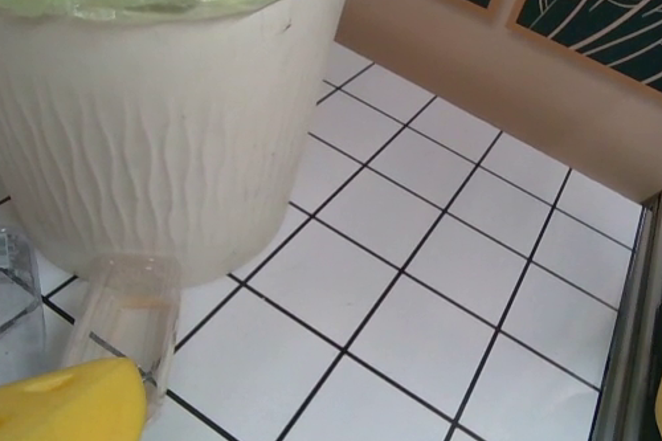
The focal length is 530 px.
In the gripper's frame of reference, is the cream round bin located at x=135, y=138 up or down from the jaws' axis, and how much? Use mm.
26 millimetres down
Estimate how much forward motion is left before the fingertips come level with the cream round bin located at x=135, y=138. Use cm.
19.8 centimetres
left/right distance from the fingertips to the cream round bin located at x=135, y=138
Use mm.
143 millimetres left
